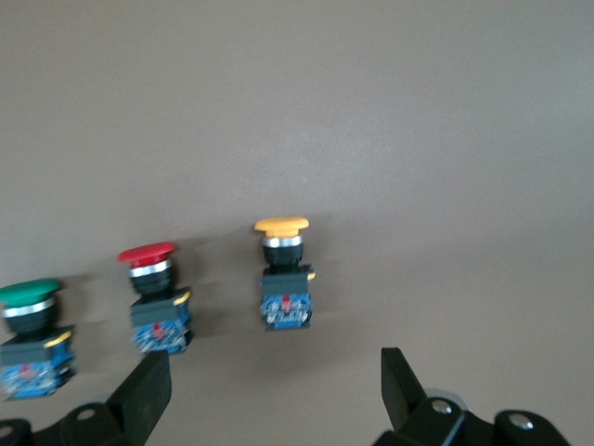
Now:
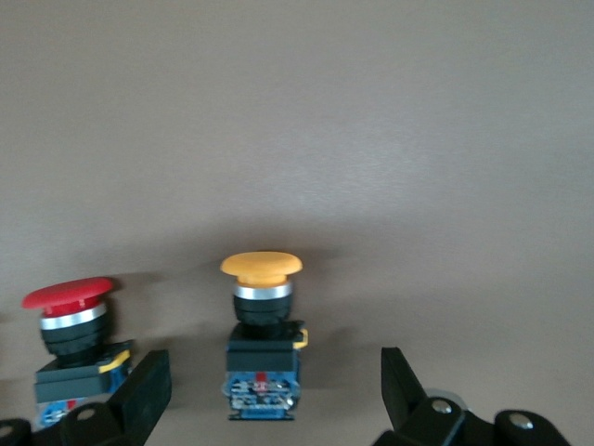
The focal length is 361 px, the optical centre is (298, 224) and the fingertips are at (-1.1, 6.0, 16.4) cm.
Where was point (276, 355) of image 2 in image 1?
[296, 284]
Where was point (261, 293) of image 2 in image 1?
[283, 242]
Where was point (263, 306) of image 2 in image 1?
[284, 251]
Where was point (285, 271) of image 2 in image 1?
[298, 226]
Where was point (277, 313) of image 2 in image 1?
[295, 256]
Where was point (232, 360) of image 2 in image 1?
[266, 289]
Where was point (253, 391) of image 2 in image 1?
[281, 309]
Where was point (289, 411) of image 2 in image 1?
[305, 321]
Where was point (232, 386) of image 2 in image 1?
[267, 306]
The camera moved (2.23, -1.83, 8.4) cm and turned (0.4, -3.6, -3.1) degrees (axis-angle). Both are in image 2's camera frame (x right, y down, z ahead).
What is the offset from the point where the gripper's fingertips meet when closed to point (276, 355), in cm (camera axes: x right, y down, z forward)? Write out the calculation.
Match in image 1: (296, 284)
Lens distortion: small
With the camera's turn undone = (296, 284) rotated by (-0.4, 3.6, 3.1) degrees = (315, 287)
Parallax in y = 287 - 355 = -68 px
Pixels from centre = 287 - 224 = 63 px
Depth = (focal length * move down - pixels from centre * move ahead) / parallax = (361 * (-1.83) - 63 * 8.4) / (-68) = (-660.63 - 529.2) / (-68) = -1189.83 / (-68) = 17.5 cm
Right of the camera = (x - centre x) * depth / focal length = (276 - 298) * 17.5 / 361 = -1.1 cm
Down from the camera = (y - centre y) * depth / focal length = (355 - 224) * 17.5 / 361 = 6.4 cm
Offset = (right, down, depth) - fingertips = (-1.1, 6.4, 17.5) - (-1.1, 6.0, 16.4) = (0.0, 0.4, 1.1) cm
Would the fingertips close on that exact spot? maybe
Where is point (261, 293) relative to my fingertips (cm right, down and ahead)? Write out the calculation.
Match in image 1: (283, 242)
Lens distortion: small
With the camera's turn undone = (283, 242) rotated by (-0.4, 3.6, 3.1) degrees = (305, 244)
Parallax in y = 244 - 293 = -49 px
Pixels from centre = 244 - 224 = 20 px
Depth = (focal length * move down - pixels from centre * move ahead) / parallax = (361 * (-1.83) - 20 * 8.4) / (-49) = (-660.63 - 168) / (-49) = -828.63 / (-49) = 16.9 cm
Right of the camera = (x - centre x) * depth / focal length = (261 - 298) * 16.9 / 361 = -1.7 cm
Down from the camera = (y - centre y) * depth / focal length = (293 - 224) * 16.9 / 361 = 3.2 cm
Offset = (right, down, depth) - fingertips = (-1.7, 3.2, 16.9) - (-1.1, 6.0, 16.4) = (-0.6, -2.8, 0.5) cm
Would the fingertips close on that exact spot? no
